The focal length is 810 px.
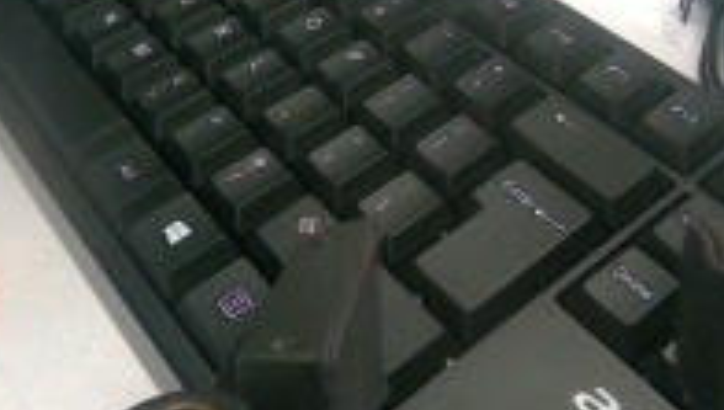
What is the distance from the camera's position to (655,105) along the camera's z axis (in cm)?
17.5

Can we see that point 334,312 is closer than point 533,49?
Yes

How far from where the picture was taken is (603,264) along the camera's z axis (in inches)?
5.85

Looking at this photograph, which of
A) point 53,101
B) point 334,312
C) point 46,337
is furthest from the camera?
point 53,101

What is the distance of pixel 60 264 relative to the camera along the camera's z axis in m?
0.197

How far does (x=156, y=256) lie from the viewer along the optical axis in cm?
16.9

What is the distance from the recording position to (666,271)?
0.474ft

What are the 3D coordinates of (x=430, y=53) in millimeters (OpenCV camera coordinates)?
(17, -36, 193)

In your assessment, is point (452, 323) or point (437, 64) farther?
point (437, 64)

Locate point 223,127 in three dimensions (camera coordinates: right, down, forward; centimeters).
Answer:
(-3.1, -1.8, 18.9)

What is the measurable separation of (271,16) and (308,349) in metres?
0.156

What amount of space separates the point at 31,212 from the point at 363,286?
0.148m

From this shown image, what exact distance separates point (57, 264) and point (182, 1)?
78 millimetres

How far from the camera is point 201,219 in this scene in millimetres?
173

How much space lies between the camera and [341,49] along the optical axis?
0.204 m

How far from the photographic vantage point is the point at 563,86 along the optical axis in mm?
184

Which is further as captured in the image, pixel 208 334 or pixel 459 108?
pixel 459 108

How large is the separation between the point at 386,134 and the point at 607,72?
0.053 metres

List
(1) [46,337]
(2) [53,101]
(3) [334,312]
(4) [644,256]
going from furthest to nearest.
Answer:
(2) [53,101] > (1) [46,337] > (4) [644,256] > (3) [334,312]

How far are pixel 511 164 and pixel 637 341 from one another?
0.154ft

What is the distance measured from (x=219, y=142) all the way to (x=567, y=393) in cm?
9.6

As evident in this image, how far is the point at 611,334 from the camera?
140 millimetres

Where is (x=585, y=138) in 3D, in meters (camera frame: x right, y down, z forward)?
(0.048, -0.014, 0.168)
